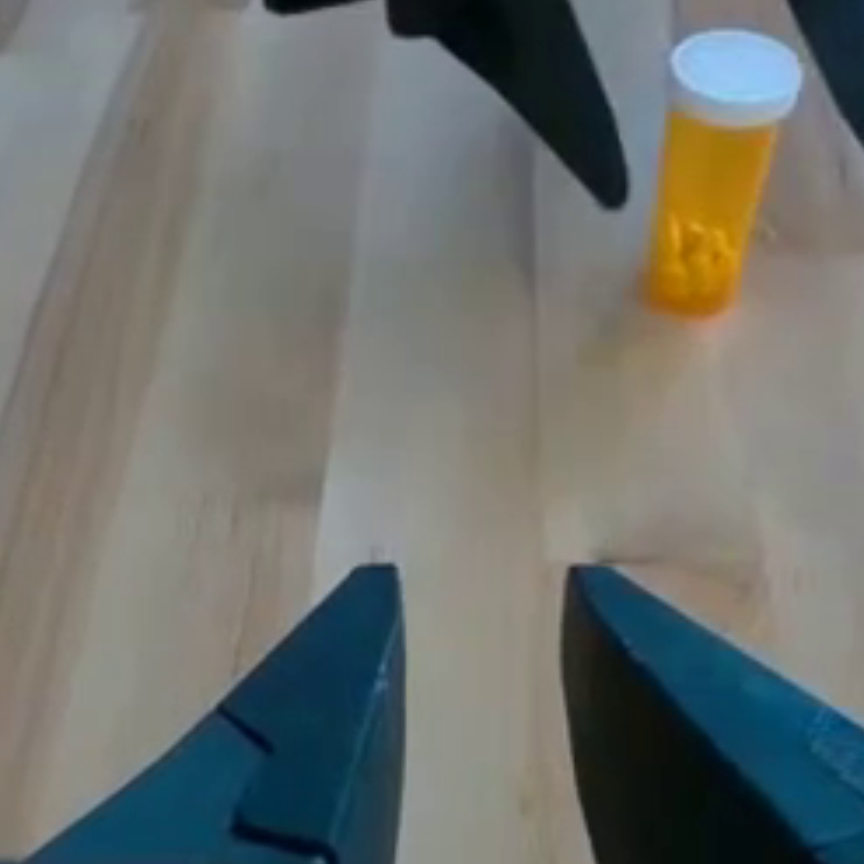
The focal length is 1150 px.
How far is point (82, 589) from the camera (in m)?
0.227
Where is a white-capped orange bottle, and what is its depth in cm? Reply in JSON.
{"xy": [736, 71], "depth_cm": 22.5}
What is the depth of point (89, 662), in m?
0.217
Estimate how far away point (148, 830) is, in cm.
6.1
